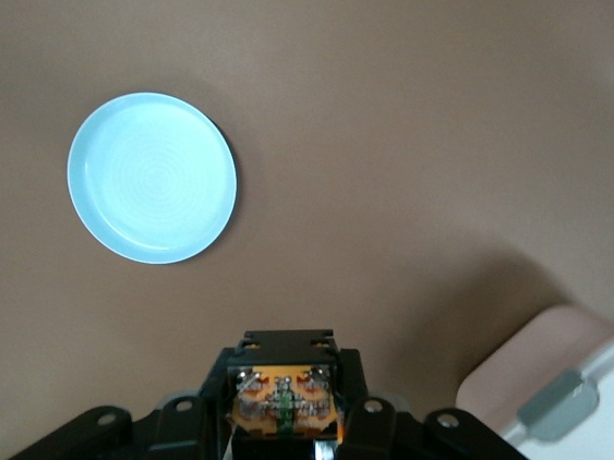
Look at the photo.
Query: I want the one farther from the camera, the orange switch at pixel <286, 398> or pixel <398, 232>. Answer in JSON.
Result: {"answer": "pixel <398, 232>"}
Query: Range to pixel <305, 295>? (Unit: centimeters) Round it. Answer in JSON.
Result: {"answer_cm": 50}
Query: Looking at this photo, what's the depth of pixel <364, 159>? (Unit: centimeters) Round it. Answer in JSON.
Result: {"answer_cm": 47}
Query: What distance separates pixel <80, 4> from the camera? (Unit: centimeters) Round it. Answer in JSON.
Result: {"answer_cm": 45}
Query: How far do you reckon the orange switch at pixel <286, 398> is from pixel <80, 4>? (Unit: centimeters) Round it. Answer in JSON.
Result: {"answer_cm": 49}
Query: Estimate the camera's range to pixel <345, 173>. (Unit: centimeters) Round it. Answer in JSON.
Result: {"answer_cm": 47}
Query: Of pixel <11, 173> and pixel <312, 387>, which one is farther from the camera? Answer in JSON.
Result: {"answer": "pixel <11, 173>"}
